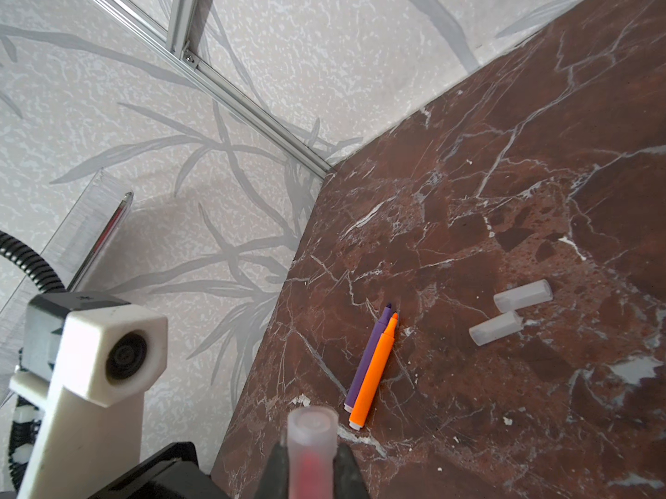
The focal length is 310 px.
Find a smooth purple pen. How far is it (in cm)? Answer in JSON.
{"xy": [381, 323], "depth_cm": 35.8}
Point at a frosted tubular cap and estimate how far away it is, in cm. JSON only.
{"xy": [535, 293], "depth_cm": 23.7}
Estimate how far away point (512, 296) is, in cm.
24.7
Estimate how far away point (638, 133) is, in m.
0.23
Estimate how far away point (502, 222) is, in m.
0.30
